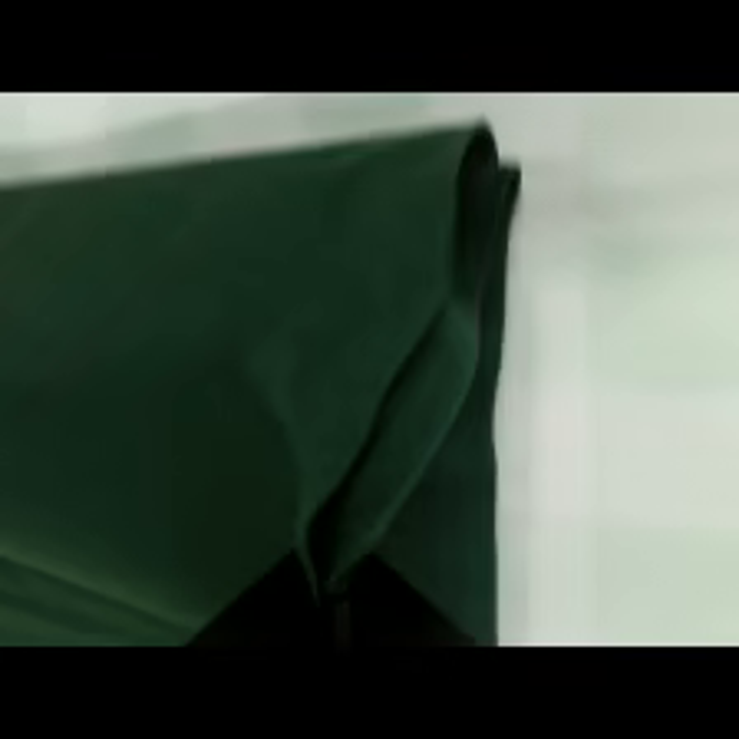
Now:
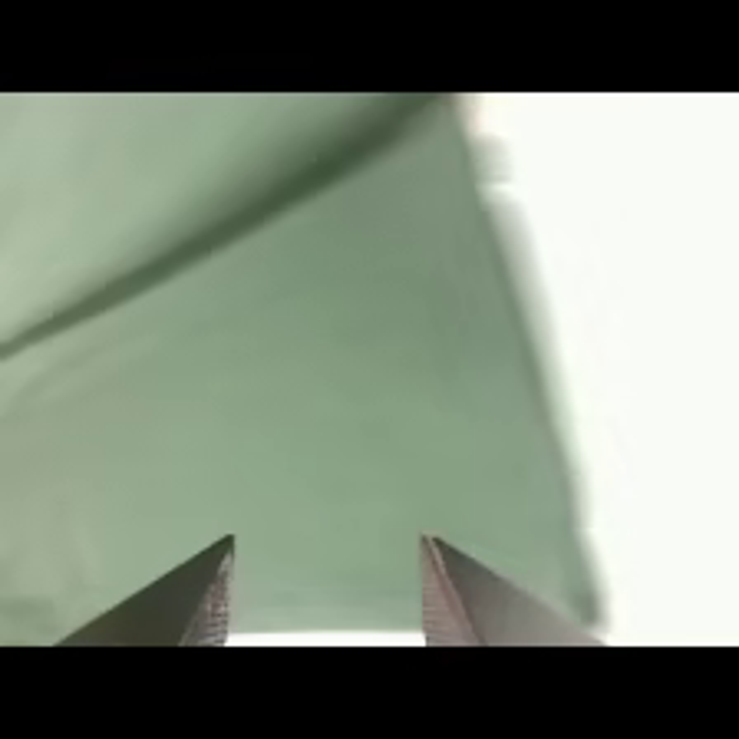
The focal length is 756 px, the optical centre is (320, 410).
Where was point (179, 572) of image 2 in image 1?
on the gripper
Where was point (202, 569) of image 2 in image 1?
on the gripper
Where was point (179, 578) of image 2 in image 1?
on the gripper
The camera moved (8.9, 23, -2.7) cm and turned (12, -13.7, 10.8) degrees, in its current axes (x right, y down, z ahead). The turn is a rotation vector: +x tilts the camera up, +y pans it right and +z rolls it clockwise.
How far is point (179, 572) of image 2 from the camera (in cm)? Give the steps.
Same point in image 1: it moves with the camera, so can't triangulate
Depth ≈ 16.6 cm
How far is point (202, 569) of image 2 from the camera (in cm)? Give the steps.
Same point in image 1: it moves with the camera, so can't triangulate
Depth ≈ 16.8 cm
